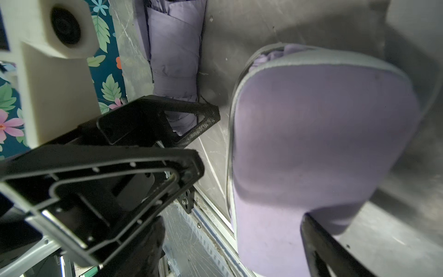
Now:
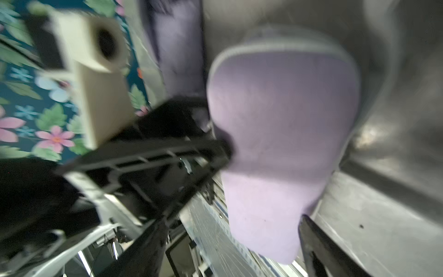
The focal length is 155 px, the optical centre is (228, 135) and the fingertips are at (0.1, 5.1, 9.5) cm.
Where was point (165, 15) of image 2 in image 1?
[161, 12]
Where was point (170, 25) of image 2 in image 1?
[166, 22]
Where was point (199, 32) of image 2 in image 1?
[198, 36]
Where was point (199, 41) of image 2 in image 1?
[197, 45]
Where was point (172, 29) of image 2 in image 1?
[167, 27]
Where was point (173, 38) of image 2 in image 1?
[168, 36]
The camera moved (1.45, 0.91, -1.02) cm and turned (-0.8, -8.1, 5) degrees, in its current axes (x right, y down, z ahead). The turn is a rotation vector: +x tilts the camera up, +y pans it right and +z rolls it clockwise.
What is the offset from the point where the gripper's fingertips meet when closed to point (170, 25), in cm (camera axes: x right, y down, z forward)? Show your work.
In image 1: (166, 22)
Lens distortion: small
Corrected for the turn = (166, 22) rotated by (0.8, 8.1, -5) degrees = (181, 29)
Disparity in x = 181 - 170 = 11 px
Pixels from centre = 181 - 228 = -47 px
Depth = (focal length * move right - pixels from centre * move ahead) / disparity = (155 * 1.45 - (-47) * (-1.02)) / 11 = (224.75 - 47.94) / 11 = 176.81 / 11 = 16.1 cm
Right of the camera: about -6.1 cm
Down from the camera: about -10.6 cm
From the fingertips = (right, down, depth) - fingertips = (-6.1, -10.6, 16.1) - (0.1, 5.1, 9.5) = (-6.2, -15.7, 6.6) cm
Between the fingers? no
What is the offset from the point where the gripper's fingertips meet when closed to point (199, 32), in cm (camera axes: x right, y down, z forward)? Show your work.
In image 1: (198, 36)
Lens distortion: small
Corrected for the turn = (198, 36) rotated by (0.8, 8.1, -5) degrees = (212, 37)
Disparity in x = 212 - 199 = 13 px
Pixels from centre = 212 - 228 = -16 px
Depth = (focal length * move right - pixels from centre * move ahead) / disparity = (155 * 1.45 - (-16) * (-1.02)) / 13 = (224.75 - 16.32) / 13 = 208.43 / 13 = 16.0 cm
Right of the camera: about -3.0 cm
Down from the camera: about -9.8 cm
From the fingertips = (right, down, depth) - fingertips = (-3.0, -9.8, 16.0) - (0.1, 5.1, 9.5) = (-3.1, -14.9, 6.5) cm
Between the fingers? no
